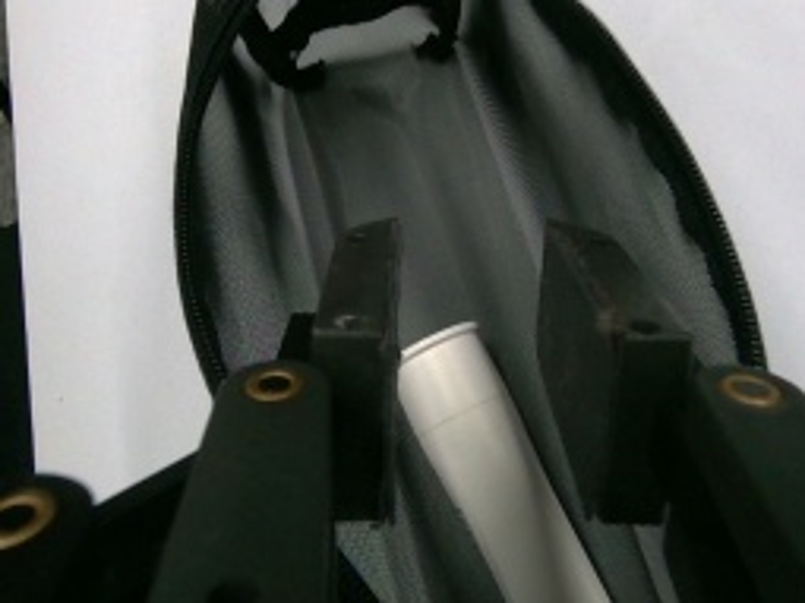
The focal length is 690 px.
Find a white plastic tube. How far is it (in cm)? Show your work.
Position in the image: (456, 405)
Opposite edges: (453, 500), (535, 459)
Span in the image = sqrt((535 - 453)**2 + (500 - 459)**2) = 92 px
True span ~ 2.1 cm
Distance from the camera = focal length * true span / span in the image = 690 * 2.1 / 92 = 15.8 cm
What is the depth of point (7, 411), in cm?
26.6
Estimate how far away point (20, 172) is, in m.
0.215
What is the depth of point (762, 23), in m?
0.217
